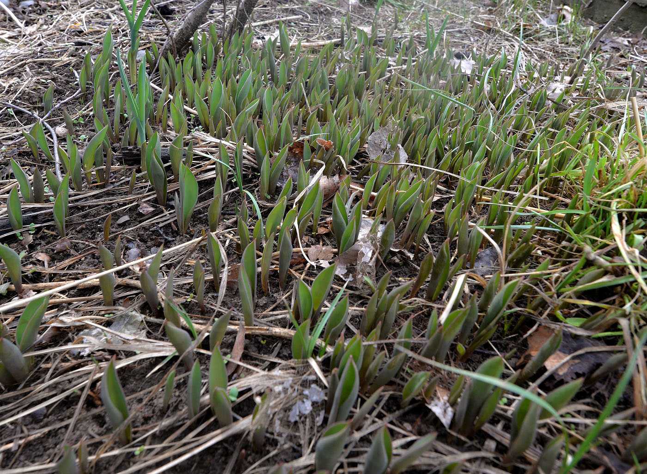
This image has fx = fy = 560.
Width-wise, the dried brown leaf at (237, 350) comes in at one centimetre.
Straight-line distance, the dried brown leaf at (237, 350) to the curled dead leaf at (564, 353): twenty-seven centimetres.
